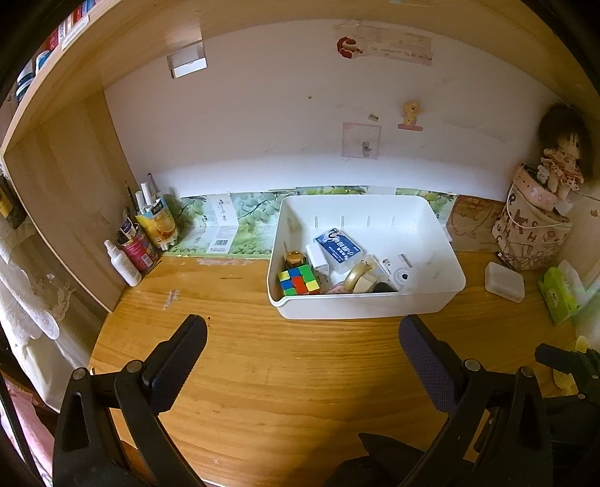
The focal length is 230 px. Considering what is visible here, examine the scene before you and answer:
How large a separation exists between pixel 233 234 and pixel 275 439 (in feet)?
1.458

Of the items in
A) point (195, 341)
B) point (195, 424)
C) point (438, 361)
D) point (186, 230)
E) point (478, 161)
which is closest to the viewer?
point (438, 361)

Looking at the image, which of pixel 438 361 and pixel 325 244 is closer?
pixel 438 361

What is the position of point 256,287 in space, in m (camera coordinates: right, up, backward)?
(-0.083, -0.069, -0.429)

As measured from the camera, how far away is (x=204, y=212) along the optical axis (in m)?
0.540

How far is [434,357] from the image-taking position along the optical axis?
7.2 cm

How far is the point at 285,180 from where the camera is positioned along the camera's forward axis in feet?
1.509

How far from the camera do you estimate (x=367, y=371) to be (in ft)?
0.990

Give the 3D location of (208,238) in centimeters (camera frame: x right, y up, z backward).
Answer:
(-22.6, 3.1, -53.8)

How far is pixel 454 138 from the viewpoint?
0.339 metres

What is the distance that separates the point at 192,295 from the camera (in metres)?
0.425

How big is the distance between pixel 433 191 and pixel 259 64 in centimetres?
42.8

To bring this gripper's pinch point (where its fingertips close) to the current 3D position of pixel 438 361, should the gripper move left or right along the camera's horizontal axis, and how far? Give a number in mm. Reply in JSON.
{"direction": "right", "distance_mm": 53}

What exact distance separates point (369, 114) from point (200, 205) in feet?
1.409

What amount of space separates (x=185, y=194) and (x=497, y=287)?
2.404 feet

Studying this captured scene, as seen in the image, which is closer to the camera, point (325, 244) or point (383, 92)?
point (383, 92)

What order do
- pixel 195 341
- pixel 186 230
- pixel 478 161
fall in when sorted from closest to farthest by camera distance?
pixel 195 341 < pixel 478 161 < pixel 186 230

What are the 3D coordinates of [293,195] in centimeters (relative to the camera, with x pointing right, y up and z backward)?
(-1.5, 11.6, -47.7)

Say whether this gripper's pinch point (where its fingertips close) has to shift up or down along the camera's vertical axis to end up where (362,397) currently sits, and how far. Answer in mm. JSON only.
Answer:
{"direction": "down", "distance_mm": 176}

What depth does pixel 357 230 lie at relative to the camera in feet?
1.663

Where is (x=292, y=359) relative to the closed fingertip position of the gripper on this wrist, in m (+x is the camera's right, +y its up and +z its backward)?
(-0.012, -0.133, -0.198)

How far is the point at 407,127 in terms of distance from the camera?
0.347m

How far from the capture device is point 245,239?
0.522m

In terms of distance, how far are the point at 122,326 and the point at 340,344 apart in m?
0.452

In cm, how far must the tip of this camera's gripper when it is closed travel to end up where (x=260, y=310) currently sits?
28.0

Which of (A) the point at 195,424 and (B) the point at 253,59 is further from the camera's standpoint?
(B) the point at 253,59

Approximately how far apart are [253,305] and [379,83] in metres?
0.451
